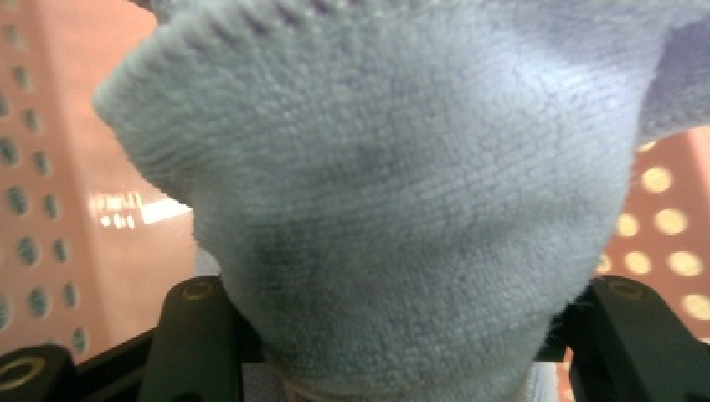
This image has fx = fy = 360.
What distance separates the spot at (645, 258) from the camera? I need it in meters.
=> ~0.136 m.
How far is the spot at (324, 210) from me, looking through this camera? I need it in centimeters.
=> ~5.5 cm.
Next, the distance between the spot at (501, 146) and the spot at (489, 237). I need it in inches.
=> ~0.6 in.
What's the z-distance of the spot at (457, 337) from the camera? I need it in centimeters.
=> ~6.3 cm.
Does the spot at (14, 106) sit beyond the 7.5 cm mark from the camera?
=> Yes.
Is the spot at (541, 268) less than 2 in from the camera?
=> No.
